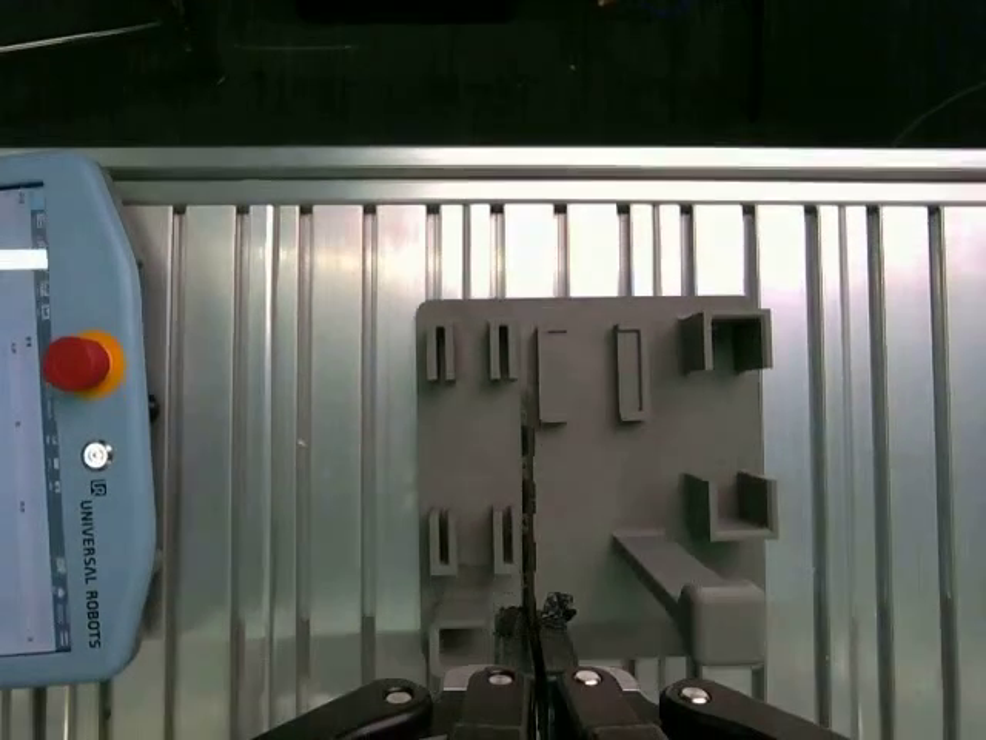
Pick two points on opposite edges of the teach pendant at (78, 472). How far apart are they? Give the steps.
True span ≈ 28.8 cm
Opposite edges: (78, 159), (78, 683)
Span in pixels = 683 - 159 = 524 px
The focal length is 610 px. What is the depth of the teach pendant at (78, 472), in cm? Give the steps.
Depth = focal length × true span / span in pixels = 610 × 28.8 / 524 = 33.5 cm
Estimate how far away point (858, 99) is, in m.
1.198
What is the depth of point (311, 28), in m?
1.201
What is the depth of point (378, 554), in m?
0.370
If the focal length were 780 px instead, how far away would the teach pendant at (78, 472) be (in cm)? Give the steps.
Depth = focal length × true span / span in pixels = 780 × 28.8 / 524 = 42.9 cm
